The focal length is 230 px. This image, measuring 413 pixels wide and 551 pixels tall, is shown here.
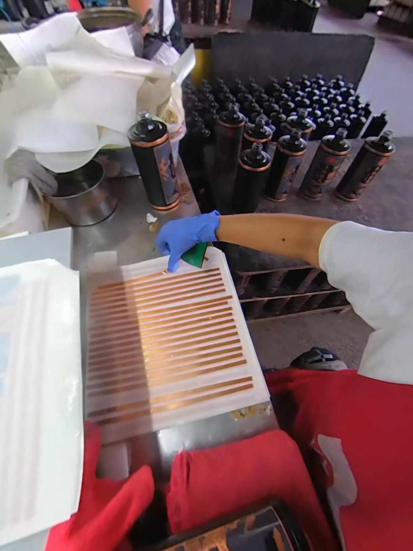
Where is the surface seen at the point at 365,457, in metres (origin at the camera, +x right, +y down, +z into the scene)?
(0.154, 0.177, 0.225)

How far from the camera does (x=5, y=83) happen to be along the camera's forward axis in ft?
1.960

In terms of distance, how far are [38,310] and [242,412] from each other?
1.069ft

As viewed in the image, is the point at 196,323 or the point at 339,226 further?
the point at 196,323

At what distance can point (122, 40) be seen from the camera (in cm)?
68.2

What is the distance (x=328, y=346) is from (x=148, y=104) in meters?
1.123

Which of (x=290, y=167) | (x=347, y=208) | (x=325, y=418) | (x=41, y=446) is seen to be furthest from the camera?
(x=347, y=208)

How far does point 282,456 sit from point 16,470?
283 millimetres

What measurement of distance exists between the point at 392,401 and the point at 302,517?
0.163 meters

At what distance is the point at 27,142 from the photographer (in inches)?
18.03

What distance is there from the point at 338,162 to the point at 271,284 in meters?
0.382

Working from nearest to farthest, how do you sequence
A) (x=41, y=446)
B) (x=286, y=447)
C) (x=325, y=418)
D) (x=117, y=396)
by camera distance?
(x=41, y=446), (x=286, y=447), (x=325, y=418), (x=117, y=396)

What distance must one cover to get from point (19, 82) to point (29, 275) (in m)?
0.587

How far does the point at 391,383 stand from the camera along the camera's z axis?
0.731 ft

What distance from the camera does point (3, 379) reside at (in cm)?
26.6

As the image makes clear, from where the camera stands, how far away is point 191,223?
0.417 metres

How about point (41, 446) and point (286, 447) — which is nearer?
point (41, 446)

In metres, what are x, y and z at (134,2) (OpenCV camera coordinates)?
(-0.355, -1.356, 1.150)

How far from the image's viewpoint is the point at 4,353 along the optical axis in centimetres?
28.1

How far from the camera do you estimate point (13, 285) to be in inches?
12.83

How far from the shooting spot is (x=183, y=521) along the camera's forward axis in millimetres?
257

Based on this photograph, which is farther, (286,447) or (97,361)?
(97,361)

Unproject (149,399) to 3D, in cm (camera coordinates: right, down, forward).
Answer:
(-8.8, 19.2, 35.9)
